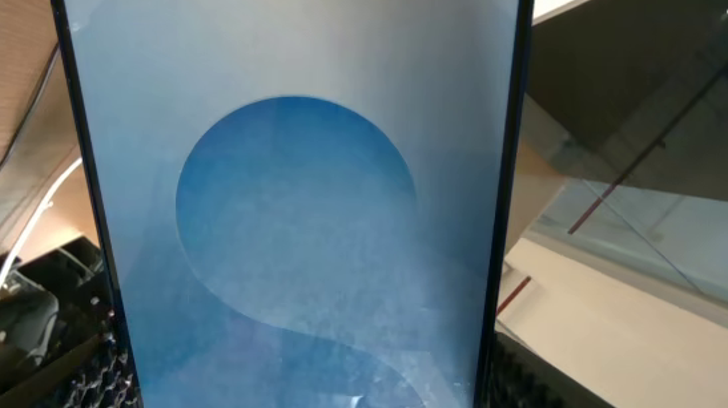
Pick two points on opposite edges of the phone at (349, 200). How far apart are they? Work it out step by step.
Real size ≈ 7.6 cm
Edge pixels: (93, 200), (507, 200)
Size in pixels = 507 − 93 = 414 px
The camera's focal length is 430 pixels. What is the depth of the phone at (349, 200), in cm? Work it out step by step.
Depth = focal length × real size ÷ size in pixels = 430 × 7.6 ÷ 414 = 7.9 cm
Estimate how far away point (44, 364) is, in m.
0.444
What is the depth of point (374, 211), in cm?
8.0
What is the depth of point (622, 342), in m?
2.194
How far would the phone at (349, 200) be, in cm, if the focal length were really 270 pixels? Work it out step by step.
Depth = focal length × real size ÷ size in pixels = 270 × 7.6 ÷ 414 = 5.0 cm
